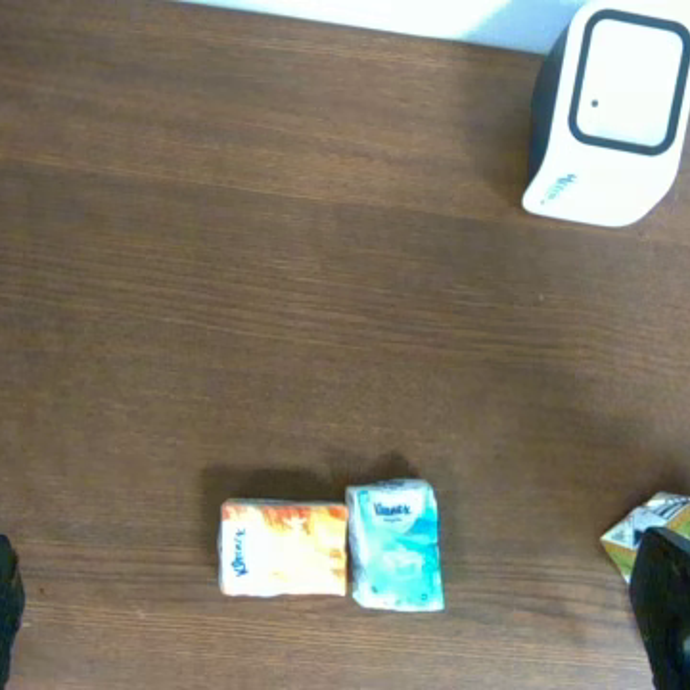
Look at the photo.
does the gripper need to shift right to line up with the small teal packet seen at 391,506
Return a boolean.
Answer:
True
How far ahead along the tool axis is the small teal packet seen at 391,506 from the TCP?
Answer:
22.1cm.
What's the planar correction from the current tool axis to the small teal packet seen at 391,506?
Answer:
Right 3.5cm and down 17.7cm.
